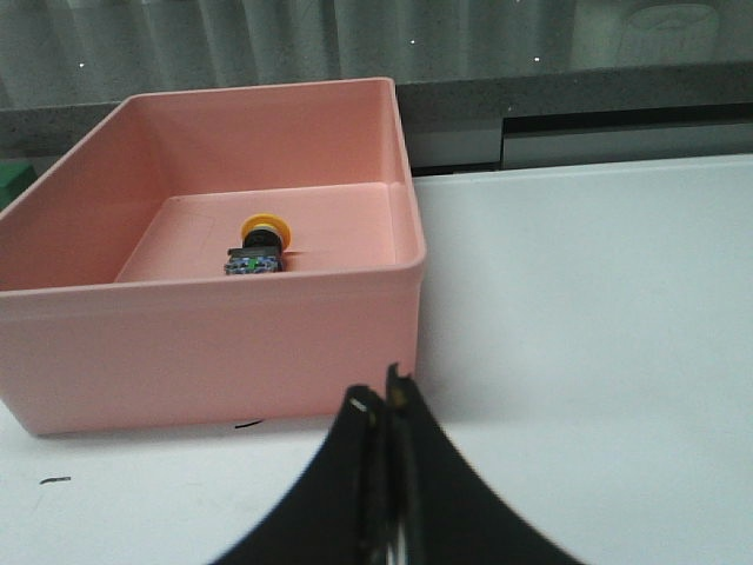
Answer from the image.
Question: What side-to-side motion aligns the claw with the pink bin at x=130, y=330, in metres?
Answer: 0.121 metres left.

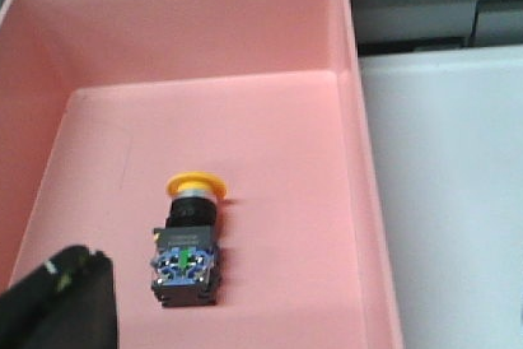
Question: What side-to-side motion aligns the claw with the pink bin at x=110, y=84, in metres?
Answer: 0.162 metres left.

